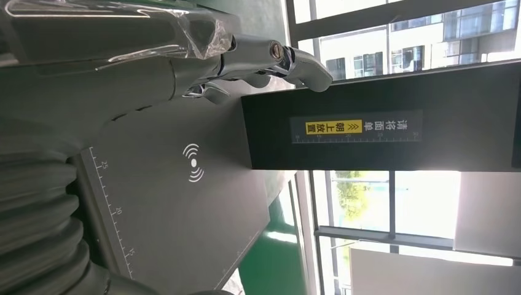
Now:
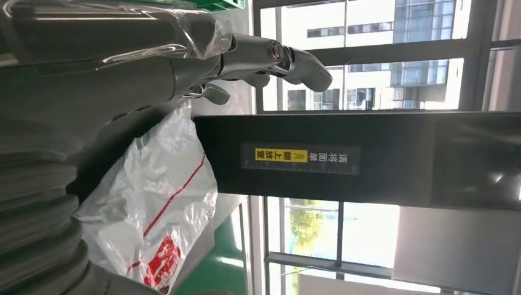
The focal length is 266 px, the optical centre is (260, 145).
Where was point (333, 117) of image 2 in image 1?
[386, 81]
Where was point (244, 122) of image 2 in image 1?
[288, 97]
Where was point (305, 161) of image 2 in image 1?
[360, 132]
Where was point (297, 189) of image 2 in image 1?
[353, 161]
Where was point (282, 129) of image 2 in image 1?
[332, 100]
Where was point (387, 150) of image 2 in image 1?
[456, 111]
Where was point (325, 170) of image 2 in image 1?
[382, 139]
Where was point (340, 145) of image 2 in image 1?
[399, 111]
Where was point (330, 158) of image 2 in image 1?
[387, 125]
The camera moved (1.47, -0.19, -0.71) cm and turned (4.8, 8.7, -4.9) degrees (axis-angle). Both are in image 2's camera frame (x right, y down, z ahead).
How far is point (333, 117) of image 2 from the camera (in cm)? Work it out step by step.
In image 1: (386, 81)
Lens distortion: small
With the camera's turn undone = (386, 81) rotated by (-4.8, -8.7, 4.9) degrees = (342, 116)
Parallax in x = 342 - 333 = 9 px, too small to triangulate
Depth by eye ≈ 37.8 cm
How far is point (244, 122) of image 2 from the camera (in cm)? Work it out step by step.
In image 1: (288, 97)
Lens distortion: small
With the camera's turn undone = (288, 97) rotated by (-4.8, -8.7, 4.9) degrees = (250, 121)
Parallax in x = 250 - 244 = 6 px, too small to triangulate
Depth by eye ≈ 42.1 cm
